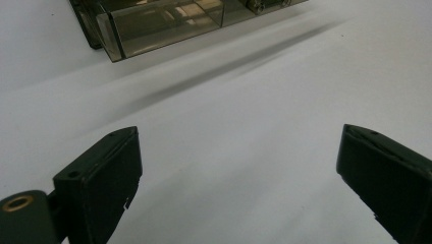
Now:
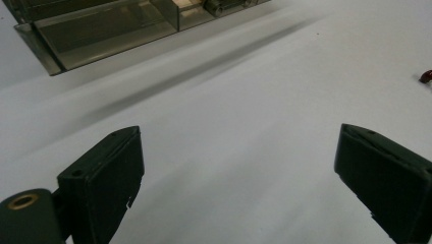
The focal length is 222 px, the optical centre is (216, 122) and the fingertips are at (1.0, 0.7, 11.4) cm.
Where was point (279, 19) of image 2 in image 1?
[305, 22]
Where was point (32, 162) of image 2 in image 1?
[89, 141]
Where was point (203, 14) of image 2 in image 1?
[244, 12]
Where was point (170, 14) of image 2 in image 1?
[215, 10]
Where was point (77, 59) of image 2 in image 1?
[136, 48]
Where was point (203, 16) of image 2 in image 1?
[244, 14]
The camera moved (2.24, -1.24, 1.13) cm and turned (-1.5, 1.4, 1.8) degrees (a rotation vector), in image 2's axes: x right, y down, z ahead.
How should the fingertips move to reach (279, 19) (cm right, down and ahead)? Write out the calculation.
In image 1: (305, 22)
Lens distortion: small
With the camera's turn undone = (305, 22) rotated by (1.5, -1.4, -1.8) degrees = (297, 13)
Parallax in x = 297 − 279 = 18 px
Pixels from centre = 297 − 216 = 81 px
Depth = (focal length × move right − pixels from centre × move ahead) ÷ parallax = (222 × 2.24 − 81 × 1.13) ÷ 18 = (497.28 − 91.53) ÷ 18 = 405.75 ÷ 18 = 22.5 cm
Right of the camera = (x − centre x) × depth ÷ focal length = (279 − 216) × 22.5 ÷ 222 = 6.4 cm
Down from the camera = (y − centre y) × depth ÷ focal length = (19 − 122) × 22.5 ÷ 222 = -10.4 cm
From the fingertips = (right, down, depth) − fingertips = (6.4, -10.4, 22.5) − (1.0, 0.7, 11.4) = (5.4, -11.1, 11.1) cm
Between the fingers? no
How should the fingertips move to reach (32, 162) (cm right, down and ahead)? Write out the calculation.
In image 1: (89, 141)
Lens distortion: small
With the camera's turn undone = (89, 141) rotated by (1.5, -1.4, -1.8) degrees = (83, 140)
Parallax in x = 83 − 32 = 51 px
Pixels from centre = 83 − 216 = -133 px
Depth = (focal length × move right − pixels from centre × move ahead) ÷ parallax = (222 × 2.24 − (-133) × 1.13) ÷ 51 = (497.28 − (-150.29)) ÷ 51 = 647.57 ÷ 51 = 12.7 cm
Right of the camera ≈ -10.7 cm
Down from the camera ≈ 2.3 cm
From the fingertips = (right, down, depth) − fingertips = (-10.7, 2.3, 12.7) − (1.0, 0.7, 11.4) = (-11.7, 1.6, 1.3) cm
Between the fingers? no
